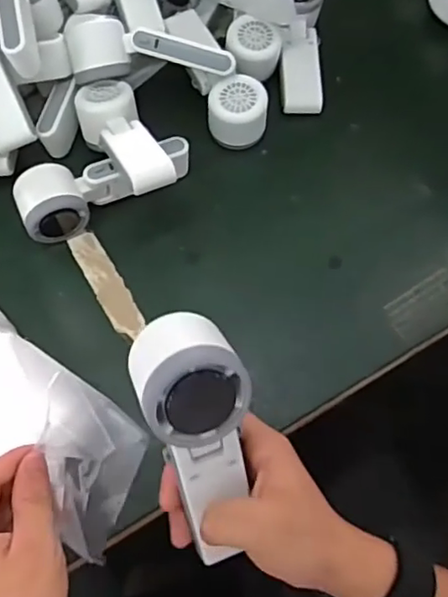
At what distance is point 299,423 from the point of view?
1.618ft

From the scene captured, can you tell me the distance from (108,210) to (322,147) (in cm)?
22.9

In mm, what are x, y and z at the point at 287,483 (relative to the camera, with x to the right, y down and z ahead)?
(36, 106, 354)

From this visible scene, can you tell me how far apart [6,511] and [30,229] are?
0.254m

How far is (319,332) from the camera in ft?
1.671

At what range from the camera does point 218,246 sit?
0.545 metres

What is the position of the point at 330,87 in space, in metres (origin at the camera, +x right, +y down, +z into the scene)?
(0.111, -0.222, 0.607)

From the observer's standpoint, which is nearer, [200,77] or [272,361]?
[272,361]

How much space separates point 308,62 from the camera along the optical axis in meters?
0.606

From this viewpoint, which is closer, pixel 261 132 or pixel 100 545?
pixel 100 545

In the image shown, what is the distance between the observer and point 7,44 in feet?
1.605

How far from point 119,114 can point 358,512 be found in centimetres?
52.6

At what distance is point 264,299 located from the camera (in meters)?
0.520

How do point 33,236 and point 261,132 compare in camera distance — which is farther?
point 261,132

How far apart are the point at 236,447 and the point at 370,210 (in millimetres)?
317

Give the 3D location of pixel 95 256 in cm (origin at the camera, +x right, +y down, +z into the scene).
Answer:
(-12.2, -4.1, 54.8)

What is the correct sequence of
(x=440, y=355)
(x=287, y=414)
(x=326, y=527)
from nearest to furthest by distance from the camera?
(x=326, y=527), (x=287, y=414), (x=440, y=355)

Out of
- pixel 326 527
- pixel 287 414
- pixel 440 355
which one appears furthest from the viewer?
pixel 440 355

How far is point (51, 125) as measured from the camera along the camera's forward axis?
56.1 centimetres

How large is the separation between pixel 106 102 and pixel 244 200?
0.539 ft

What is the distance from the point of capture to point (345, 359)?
0.509 m

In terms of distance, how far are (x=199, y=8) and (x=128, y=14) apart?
0.082 m

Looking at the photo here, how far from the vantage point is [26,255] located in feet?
1.842
